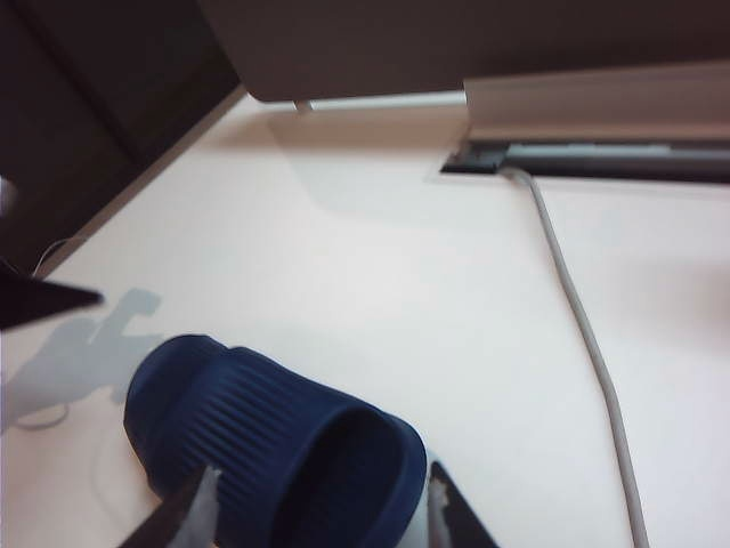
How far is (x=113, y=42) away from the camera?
2.661m

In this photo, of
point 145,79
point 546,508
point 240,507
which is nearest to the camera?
point 240,507

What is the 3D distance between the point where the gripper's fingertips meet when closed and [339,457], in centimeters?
21.6

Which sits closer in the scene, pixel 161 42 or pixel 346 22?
pixel 346 22

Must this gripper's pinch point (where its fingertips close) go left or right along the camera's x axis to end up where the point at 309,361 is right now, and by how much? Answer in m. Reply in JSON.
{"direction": "left", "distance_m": 0.046}

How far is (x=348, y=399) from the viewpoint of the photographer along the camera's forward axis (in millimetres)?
303

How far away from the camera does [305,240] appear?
590mm

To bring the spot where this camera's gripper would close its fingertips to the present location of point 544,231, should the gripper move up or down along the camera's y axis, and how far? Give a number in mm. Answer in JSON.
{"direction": "up", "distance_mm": 74}

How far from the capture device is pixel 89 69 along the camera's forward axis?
259.1 cm

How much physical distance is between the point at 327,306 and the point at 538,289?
19.5 centimetres

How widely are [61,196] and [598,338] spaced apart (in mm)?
2813

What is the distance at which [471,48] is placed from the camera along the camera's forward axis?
593mm

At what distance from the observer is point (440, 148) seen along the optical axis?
2.042 feet

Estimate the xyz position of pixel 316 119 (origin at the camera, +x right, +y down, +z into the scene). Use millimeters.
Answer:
(-86, -238, 808)

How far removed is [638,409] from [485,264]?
0.581 ft

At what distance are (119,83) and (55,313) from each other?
108.49 inches

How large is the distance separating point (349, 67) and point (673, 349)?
0.537 meters

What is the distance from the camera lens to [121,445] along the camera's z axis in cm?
46.5

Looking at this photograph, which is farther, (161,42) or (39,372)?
(161,42)

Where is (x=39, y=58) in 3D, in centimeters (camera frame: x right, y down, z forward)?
(-154.4, -99.2, 241.1)

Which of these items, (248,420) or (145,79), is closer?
(248,420)

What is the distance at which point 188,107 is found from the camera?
302.9 centimetres

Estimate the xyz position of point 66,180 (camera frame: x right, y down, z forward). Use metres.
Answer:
(-1.514, -0.453, 2.589)

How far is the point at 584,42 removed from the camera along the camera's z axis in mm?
526

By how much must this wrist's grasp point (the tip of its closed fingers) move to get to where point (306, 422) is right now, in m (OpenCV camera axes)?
(-0.027, 0.045, 0.187)

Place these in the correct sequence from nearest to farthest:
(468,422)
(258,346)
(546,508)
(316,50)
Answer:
(546,508)
(468,422)
(258,346)
(316,50)

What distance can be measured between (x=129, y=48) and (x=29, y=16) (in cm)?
48.4
